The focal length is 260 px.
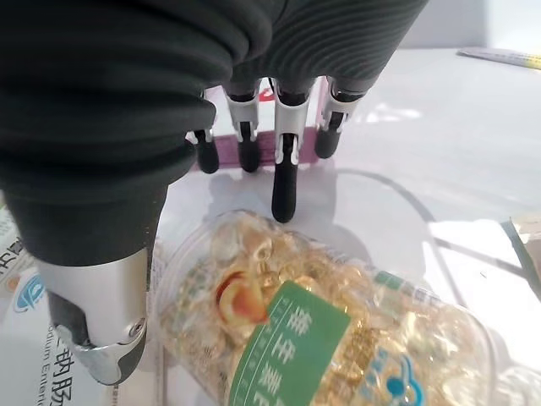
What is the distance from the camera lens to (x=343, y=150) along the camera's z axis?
6.93 inches

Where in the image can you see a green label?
(321, 337)

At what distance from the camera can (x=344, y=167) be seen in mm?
167

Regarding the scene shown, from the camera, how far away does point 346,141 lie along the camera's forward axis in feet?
0.594
